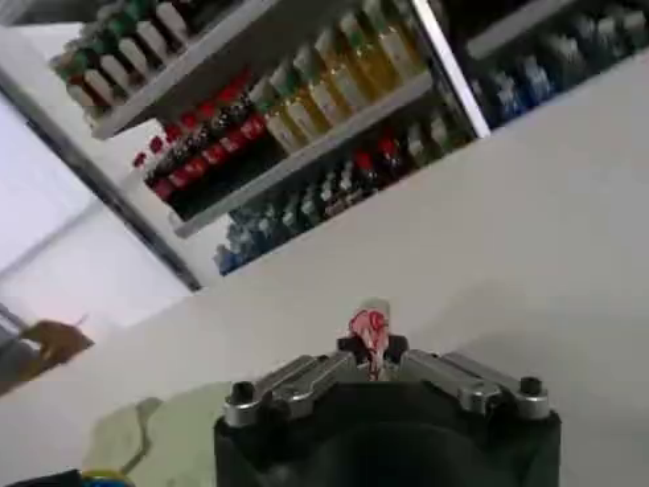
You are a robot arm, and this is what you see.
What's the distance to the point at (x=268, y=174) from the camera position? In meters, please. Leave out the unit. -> 1.242
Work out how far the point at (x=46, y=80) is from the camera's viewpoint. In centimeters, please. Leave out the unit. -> 193.7
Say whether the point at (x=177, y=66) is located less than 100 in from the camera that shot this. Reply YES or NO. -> YES
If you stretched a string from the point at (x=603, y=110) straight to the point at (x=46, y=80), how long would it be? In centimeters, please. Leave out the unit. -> 219.8
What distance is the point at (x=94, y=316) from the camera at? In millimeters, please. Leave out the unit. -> 2581
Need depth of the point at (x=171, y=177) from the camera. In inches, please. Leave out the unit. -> 52.7
